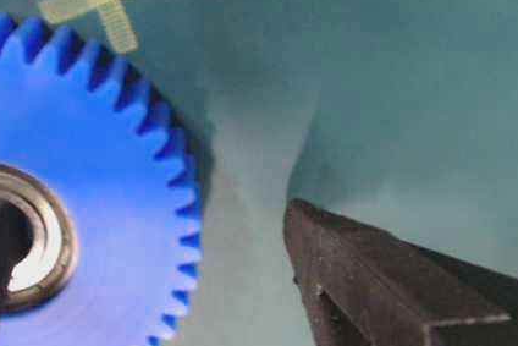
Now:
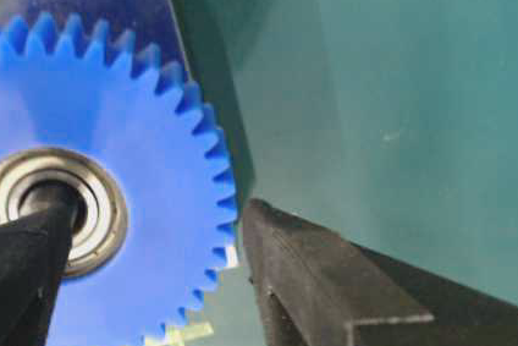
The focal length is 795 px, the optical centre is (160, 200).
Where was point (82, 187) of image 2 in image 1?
moved
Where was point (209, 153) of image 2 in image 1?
moved
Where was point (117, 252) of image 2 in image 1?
moved
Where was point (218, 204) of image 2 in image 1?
moved
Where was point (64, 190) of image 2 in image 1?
moved
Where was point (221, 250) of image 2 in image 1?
moved
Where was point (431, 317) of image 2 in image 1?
on the gripper
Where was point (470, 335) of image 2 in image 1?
on the gripper
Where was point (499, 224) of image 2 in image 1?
out of view
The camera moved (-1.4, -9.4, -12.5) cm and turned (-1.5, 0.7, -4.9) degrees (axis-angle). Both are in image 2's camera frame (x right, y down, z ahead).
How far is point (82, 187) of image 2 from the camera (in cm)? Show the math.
Match in image 1: it moved, so can't triangulate
Depth by eye ~ 17.8 cm
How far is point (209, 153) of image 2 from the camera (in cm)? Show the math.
Match in image 1: it moved, so can't triangulate
Depth by eye ~ 18.0 cm
